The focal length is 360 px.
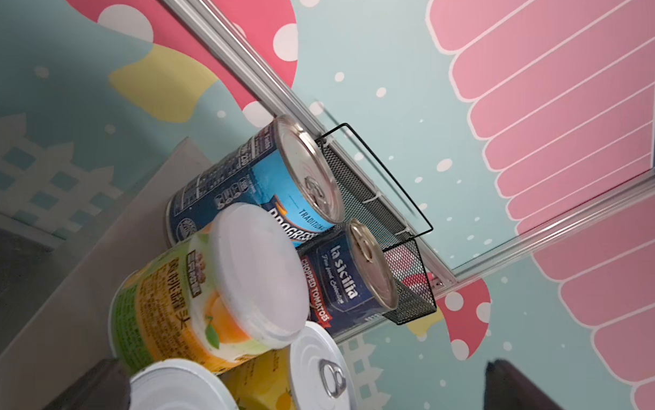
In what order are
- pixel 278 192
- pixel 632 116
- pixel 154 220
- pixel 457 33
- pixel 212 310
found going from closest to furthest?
pixel 212 310 → pixel 278 192 → pixel 154 220 → pixel 457 33 → pixel 632 116

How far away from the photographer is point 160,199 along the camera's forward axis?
0.274 m

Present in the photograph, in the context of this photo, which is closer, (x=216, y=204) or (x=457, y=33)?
(x=216, y=204)

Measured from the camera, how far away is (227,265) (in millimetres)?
169

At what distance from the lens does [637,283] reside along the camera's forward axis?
2.705 ft

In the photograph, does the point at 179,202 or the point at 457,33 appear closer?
the point at 179,202

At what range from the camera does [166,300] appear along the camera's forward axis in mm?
180

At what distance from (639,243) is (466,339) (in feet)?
1.385

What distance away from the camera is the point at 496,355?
90.7cm

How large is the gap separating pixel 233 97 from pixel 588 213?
2.857 feet

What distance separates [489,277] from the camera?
984mm

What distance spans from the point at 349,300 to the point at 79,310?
6.75 inches

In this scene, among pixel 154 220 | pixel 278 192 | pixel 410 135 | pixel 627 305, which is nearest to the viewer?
pixel 278 192

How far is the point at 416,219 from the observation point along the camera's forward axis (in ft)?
2.434

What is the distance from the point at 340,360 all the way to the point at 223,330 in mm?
128

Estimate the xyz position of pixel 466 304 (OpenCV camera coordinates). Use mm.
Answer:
(357, 236, 988)

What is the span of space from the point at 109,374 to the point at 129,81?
1.402 ft

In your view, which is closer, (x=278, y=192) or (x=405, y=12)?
(x=278, y=192)

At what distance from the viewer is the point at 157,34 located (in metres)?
0.391

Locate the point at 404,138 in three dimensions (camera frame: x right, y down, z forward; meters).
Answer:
(0.129, -0.109, 0.625)

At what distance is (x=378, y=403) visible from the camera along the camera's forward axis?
3.285 feet

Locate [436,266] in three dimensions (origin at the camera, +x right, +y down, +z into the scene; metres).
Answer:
(0.260, 0.134, 0.912)

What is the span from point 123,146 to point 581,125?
0.805 m
